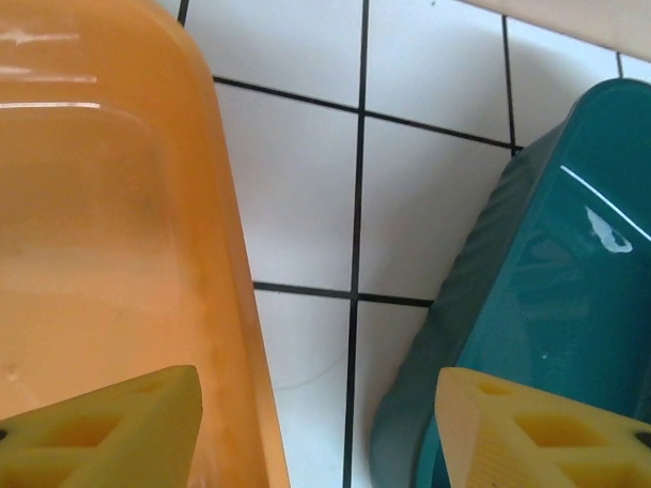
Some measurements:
The gripper needs to line up with the teal tub at x=549, y=296; what side-to-side move does that take in mm? Roughly is fine. right: 130 mm
The teal tub at x=549, y=296 — how far ahead of the fingertips along the approach axis in mm? Roughly is fine. 126 mm
In 3D, how far are the fingertips from the orange tub at x=80, y=211 in mm? Roughly is fine. 134 mm
